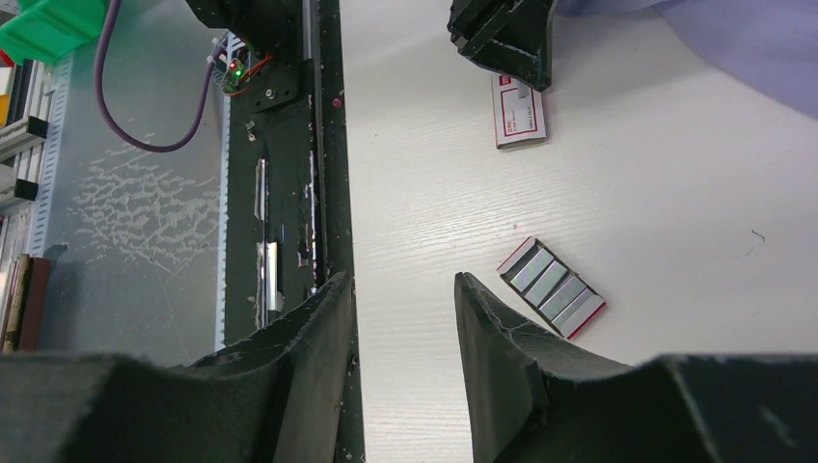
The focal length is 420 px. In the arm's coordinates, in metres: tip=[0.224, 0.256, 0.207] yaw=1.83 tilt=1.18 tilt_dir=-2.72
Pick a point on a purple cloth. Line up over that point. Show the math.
Purple cloth: at (753, 36)
Spot straight below the gripper: (498, 314)
Offset right in the picture ≈ 0.186 m
Offset up in the picture ≈ 0.175 m
Picture right, in the arm's axes = (cos(yaw), sin(yaw)) = (cos(1.83), sin(1.83)) = (-0.256, 0.967)
Picture up, in the arm's axes = (-sin(yaw), cos(yaw)) = (-0.967, -0.256)
Move = offset right × picture right + offset up × picture up = 0.186 × (-0.256, 0.967) + 0.175 × (-0.967, -0.256) = (-0.217, 0.135) m
Goal = tip + move = (0.224, 0.256) + (-0.217, 0.135) = (0.007, 0.391) m
Length of the move = √((-0.217)² + 0.135²) = 0.256 m
Lined up already (within 0.02 m)? 0.256 ≥ 0.02, so no
